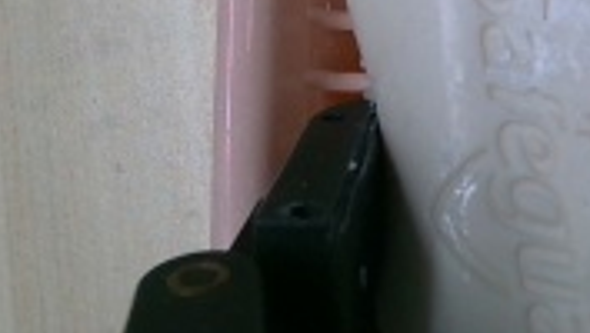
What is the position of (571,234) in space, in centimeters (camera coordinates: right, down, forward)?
(2.6, 0.7, 6.6)

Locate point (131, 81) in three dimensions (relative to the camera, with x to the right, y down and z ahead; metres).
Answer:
(-0.029, -0.016, 0.144)

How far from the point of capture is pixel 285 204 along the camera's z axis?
71 mm

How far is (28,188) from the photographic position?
0.151m

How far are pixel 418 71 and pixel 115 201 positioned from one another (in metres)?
0.088

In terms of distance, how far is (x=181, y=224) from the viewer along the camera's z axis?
0.142m

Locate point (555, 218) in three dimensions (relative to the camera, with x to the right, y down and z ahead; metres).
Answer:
(0.025, 0.005, 0.067)

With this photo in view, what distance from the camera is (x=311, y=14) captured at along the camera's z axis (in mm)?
104

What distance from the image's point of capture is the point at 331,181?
7.4 cm

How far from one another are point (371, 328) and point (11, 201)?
0.312 ft

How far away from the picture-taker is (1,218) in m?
0.152

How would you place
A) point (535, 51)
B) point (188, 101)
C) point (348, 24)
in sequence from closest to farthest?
point (535, 51)
point (348, 24)
point (188, 101)

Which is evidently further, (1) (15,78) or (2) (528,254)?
(1) (15,78)

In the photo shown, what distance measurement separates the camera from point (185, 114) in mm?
141

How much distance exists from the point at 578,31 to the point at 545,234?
0.065 feet

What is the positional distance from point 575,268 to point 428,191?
0.053ft

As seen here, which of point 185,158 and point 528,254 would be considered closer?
point 528,254

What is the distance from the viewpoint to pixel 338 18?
0.329 feet

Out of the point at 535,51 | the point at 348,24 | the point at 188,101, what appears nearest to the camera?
the point at 535,51

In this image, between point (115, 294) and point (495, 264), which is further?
point (115, 294)

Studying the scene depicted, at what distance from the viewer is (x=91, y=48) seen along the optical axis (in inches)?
5.76

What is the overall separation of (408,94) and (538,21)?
0.60 inches

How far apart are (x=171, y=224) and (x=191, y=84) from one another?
26 millimetres
